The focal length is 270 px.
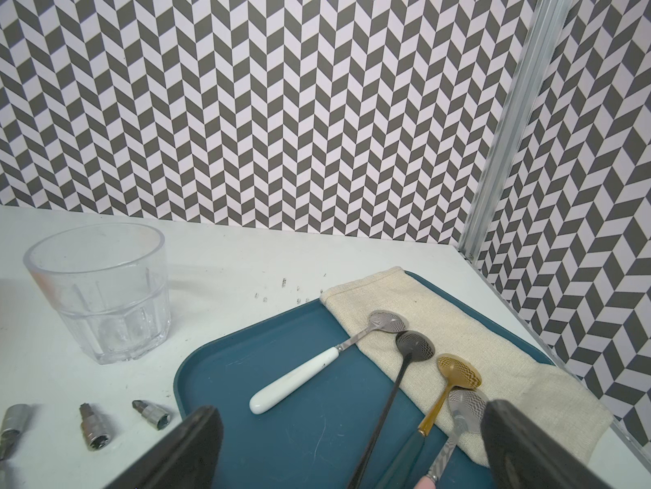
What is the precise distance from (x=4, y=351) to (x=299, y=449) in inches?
10.12

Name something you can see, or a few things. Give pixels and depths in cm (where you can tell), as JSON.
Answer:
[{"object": "beige cloth", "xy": [494, 351], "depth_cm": 28.6}, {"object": "dark-blue tray", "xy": [219, 373], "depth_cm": 23.1}, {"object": "clear glass", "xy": [102, 296]}]

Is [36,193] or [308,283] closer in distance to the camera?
[308,283]

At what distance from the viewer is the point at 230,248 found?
0.42 m

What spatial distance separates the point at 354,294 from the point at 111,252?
0.853ft

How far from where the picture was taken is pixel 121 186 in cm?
49.1

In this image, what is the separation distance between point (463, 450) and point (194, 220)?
514 mm

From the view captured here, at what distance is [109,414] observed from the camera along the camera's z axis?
19.2 cm

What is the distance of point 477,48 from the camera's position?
0.46 metres

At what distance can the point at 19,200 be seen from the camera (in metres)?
0.48

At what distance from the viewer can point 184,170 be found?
0.49 meters

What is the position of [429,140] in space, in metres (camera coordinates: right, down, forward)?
(0.189, -0.176, 0.505)

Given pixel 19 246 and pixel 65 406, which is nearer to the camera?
pixel 65 406

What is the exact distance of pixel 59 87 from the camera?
0.43 metres

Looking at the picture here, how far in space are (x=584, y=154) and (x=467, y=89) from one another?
0.20 metres

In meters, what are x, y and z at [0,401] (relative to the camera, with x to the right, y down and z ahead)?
(-0.231, 0.104, 0.191)

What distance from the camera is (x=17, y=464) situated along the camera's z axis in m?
0.16

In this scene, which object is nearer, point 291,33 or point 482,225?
point 291,33
